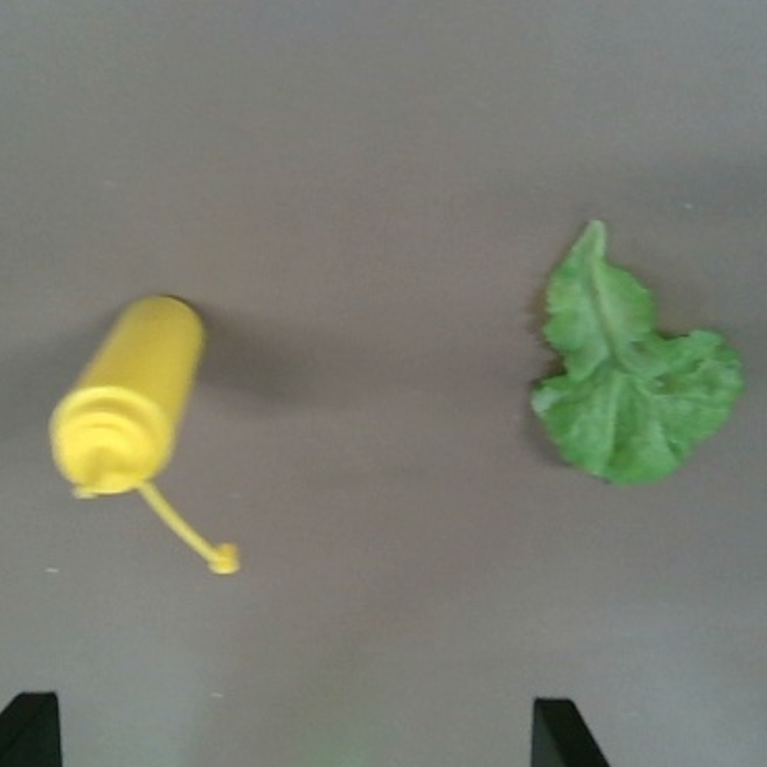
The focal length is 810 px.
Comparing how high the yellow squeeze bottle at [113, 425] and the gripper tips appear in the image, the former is higher.
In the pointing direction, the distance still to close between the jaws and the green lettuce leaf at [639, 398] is 32.0 centimeters.
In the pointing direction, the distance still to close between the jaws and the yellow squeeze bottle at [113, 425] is 16.5 centimeters.
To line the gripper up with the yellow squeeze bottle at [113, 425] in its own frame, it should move 8.5 centimeters left and 4.0 centimeters up.
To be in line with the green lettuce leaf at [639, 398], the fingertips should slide 18.2 centimeters right.
